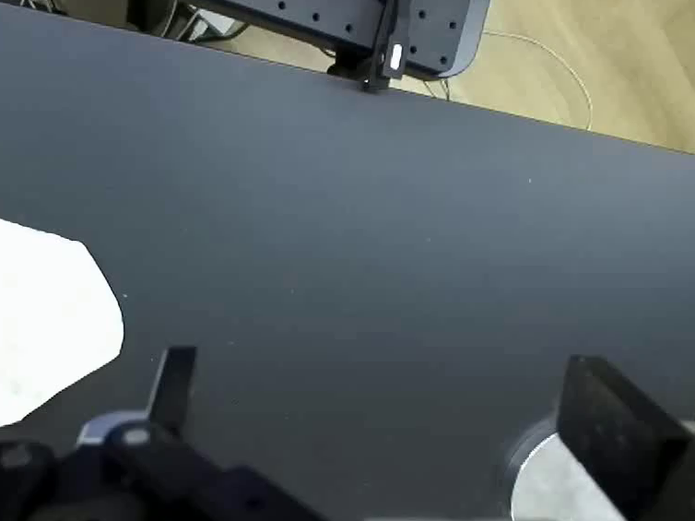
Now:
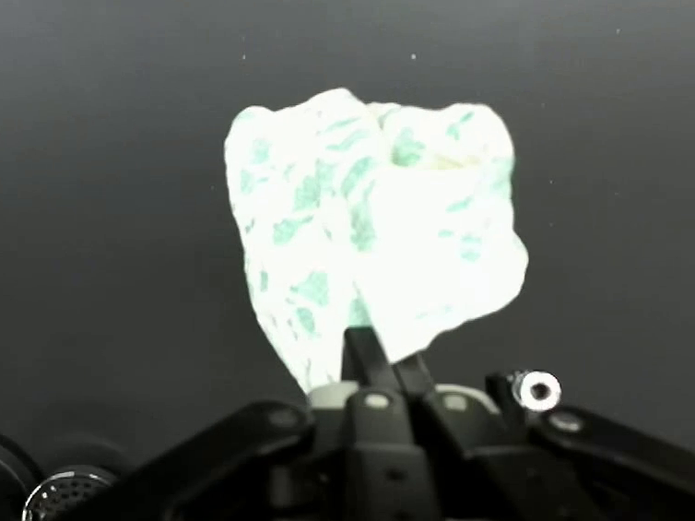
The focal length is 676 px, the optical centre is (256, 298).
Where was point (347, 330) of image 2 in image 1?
moved
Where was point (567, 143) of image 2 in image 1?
[249, 376]
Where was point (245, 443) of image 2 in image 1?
on the gripper
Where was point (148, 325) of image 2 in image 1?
out of view
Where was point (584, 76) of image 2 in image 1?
[265, 326]
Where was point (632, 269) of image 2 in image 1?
[297, 479]
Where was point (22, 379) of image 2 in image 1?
out of view
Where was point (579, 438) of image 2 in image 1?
on the gripper
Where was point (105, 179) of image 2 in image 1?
out of view
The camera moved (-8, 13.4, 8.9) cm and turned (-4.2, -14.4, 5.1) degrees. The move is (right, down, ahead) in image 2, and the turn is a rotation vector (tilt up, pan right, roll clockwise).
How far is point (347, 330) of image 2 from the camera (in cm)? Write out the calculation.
In image 1: it moved, so can't triangulate
Depth ≈ 16.4 cm
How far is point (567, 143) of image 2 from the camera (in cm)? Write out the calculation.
In image 1: (249, 376)
Lens distortion: small
Without the rotation = (249, 376) rotated by (4.2, 14.4, -5.1) degrees = (427, 320)
Disparity in y = 320 − 143 = 177 px
Pixels from centre = 320 − 298 = 22 px
Depth = (focal length × move down − pixels from centre × move ahead) / disparity = (676 × 13.4 − 22 × 8.9) / 177 = (9058.4 − 195.8) / 177 = 8862.6 / 177 = 50.1 cm
